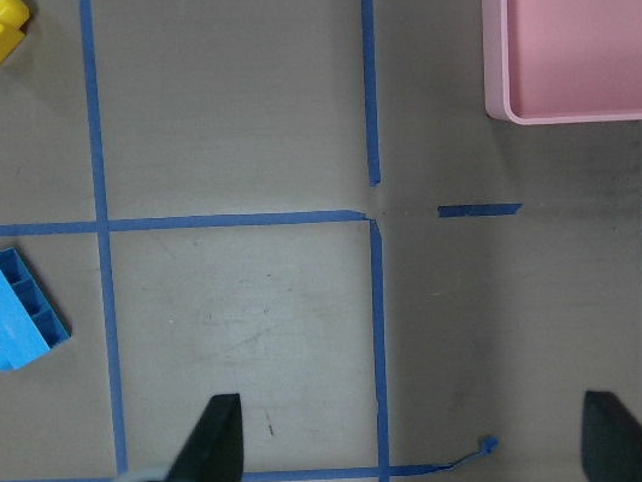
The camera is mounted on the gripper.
> Must the jaws be moved left so they line up with the block at pixel [24, 328]?
Yes.
> Along the line the hand is pointing, how far ahead of the fingertips does the block at pixel [24, 328] lie, in centimetres? Just the number.
29.8
